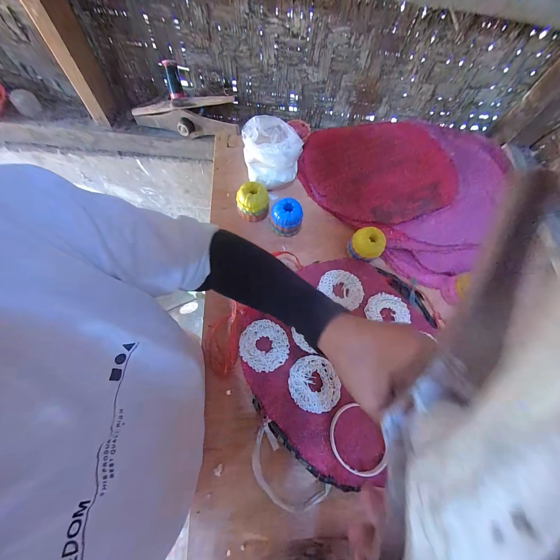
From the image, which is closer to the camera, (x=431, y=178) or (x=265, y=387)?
(x=265, y=387)

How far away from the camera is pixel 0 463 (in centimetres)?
14.2

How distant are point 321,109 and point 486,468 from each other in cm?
87.1

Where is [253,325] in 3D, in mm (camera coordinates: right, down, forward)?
(-42, 73, 385)

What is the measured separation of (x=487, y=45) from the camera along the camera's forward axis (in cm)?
59.0

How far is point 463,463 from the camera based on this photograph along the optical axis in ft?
0.345

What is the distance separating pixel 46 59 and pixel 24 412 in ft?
3.062

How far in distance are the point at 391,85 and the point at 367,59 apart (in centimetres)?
9.6

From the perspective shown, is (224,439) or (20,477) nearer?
(20,477)

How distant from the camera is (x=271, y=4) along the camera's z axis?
550 mm

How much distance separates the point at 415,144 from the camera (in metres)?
0.581

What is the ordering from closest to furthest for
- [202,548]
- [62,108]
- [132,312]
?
[132,312], [202,548], [62,108]

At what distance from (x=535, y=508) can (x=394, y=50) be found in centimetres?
84.8

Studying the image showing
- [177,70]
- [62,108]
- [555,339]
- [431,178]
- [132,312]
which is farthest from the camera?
[62,108]

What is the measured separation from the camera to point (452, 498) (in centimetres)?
10.4

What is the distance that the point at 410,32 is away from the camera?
22.17 inches

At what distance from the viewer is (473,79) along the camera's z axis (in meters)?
0.653

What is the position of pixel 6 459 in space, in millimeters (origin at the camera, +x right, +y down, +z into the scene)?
(-164, 107, 144)

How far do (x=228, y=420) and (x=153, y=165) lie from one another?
78.3cm

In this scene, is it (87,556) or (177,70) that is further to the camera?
(177,70)

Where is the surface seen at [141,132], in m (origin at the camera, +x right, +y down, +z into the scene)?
(-0.412, -0.438, 0.716)

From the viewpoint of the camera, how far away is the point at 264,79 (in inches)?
26.58

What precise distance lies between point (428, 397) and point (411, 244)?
1.328ft
